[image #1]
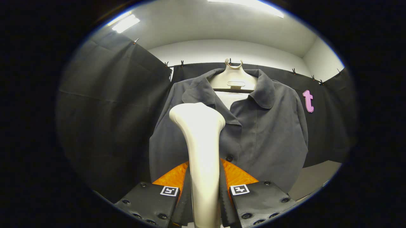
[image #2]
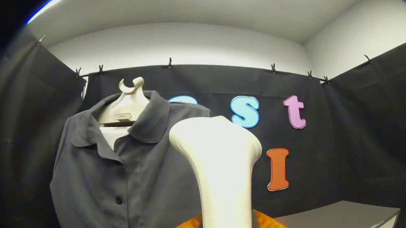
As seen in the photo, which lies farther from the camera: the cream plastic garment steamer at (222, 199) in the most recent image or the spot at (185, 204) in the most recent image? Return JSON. {"value": "spot at (185, 204) in the most recent image"}
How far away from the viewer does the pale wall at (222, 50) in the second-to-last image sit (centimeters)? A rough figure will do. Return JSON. {"value_cm": 151}
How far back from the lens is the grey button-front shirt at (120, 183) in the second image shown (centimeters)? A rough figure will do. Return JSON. {"value_cm": 30}
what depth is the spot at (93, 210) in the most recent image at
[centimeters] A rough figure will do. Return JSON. {"value_cm": 26}
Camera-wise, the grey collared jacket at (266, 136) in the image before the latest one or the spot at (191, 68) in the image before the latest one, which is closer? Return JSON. {"value": "grey collared jacket at (266, 136) in the image before the latest one"}
